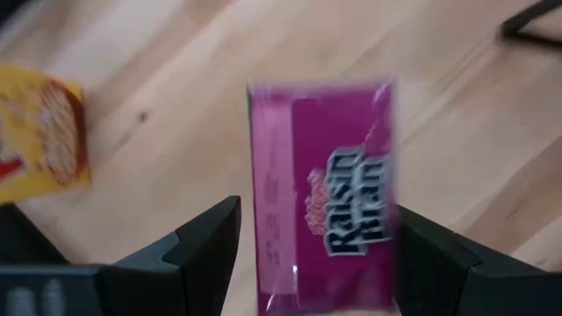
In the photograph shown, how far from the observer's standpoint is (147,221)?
20.9 centimetres

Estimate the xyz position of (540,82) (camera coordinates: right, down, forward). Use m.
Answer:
(0.182, -0.055, 0.199)

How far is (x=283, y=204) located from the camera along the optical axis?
8.3cm

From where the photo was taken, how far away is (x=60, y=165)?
180 millimetres

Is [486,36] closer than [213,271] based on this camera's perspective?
No

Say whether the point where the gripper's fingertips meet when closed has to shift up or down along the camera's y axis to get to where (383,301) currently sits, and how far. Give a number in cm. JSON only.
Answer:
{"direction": "down", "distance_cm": 2.3}

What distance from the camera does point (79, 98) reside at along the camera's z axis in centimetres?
20.2

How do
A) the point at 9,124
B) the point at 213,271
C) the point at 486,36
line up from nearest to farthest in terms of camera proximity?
the point at 213,271 → the point at 9,124 → the point at 486,36

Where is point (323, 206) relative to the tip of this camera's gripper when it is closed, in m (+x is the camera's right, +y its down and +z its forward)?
(0.002, -0.006, -0.028)

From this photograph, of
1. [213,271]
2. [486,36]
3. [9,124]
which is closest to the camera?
[213,271]

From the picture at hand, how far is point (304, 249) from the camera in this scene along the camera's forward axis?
83 millimetres

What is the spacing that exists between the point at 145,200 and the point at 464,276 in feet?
0.670

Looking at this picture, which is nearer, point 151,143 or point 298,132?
point 298,132

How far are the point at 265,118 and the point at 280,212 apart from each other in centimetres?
2.7

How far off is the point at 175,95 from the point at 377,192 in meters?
0.169

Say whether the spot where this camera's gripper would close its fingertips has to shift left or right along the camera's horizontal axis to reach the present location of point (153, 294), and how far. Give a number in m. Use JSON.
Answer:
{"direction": "left", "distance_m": 0.032}

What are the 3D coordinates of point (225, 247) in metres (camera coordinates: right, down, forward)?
(-0.017, 0.026, 0.084)

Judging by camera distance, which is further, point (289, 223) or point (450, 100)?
point (450, 100)

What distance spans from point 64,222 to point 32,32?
138mm

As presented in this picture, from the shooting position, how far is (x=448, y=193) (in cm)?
20.5

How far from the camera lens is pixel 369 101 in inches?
3.16

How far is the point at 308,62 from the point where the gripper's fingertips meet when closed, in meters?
0.126

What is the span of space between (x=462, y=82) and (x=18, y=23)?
316 mm

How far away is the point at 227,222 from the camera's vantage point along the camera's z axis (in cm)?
8.5

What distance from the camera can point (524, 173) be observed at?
0.667 ft

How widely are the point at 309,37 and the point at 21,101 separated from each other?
17.7 centimetres

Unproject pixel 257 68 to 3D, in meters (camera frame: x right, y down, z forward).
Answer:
(-0.018, -0.064, 0.200)
